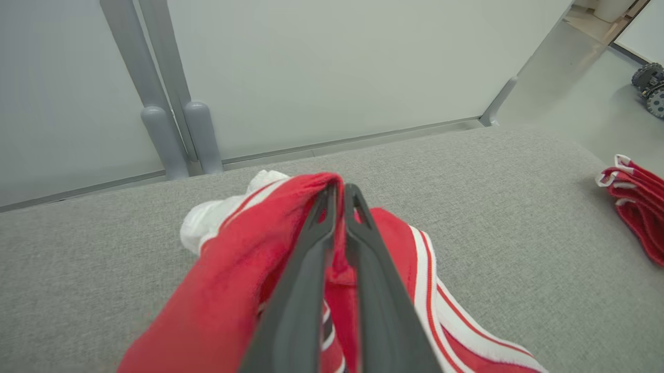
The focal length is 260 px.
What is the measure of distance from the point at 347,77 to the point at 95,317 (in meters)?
0.530

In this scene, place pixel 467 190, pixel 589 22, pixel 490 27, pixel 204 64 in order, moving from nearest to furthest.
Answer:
pixel 467 190 → pixel 204 64 → pixel 490 27 → pixel 589 22

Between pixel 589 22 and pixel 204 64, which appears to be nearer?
pixel 204 64

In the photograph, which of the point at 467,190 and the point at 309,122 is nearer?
the point at 467,190

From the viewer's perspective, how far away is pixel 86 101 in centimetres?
37.7

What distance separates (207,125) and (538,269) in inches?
20.76

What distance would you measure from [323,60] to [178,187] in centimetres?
38.5

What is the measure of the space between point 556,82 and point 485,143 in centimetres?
211.8

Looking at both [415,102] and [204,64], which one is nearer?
[204,64]

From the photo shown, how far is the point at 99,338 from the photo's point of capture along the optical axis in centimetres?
12.4

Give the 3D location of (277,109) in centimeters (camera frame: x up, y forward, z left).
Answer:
(14.3, 53.1, 11.9)

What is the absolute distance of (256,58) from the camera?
43.6cm

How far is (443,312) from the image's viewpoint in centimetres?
16.5

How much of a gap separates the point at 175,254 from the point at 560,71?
2.761m

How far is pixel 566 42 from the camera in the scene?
102.96 inches

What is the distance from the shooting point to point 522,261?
210 millimetres

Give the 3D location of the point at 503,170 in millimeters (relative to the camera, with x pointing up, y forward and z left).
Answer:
(8, 301, -205)

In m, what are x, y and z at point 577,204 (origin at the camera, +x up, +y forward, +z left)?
(-0.033, 0.283, -0.283)

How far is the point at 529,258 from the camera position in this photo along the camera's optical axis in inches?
8.41

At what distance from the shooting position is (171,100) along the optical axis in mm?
431

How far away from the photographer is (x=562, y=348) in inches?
6.57

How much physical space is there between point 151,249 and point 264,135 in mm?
434

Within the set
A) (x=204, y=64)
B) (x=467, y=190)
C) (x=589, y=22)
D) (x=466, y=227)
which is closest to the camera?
(x=466, y=227)
